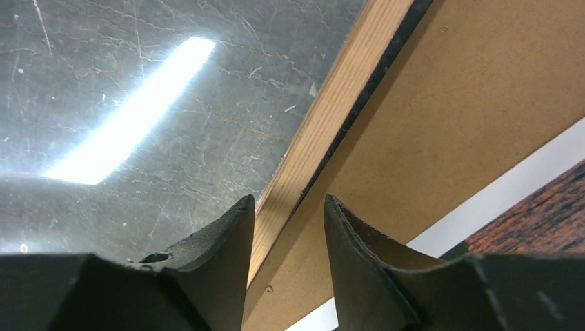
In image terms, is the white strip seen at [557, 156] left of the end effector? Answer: no
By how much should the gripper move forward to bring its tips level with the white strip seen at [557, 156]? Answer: 0.6 in
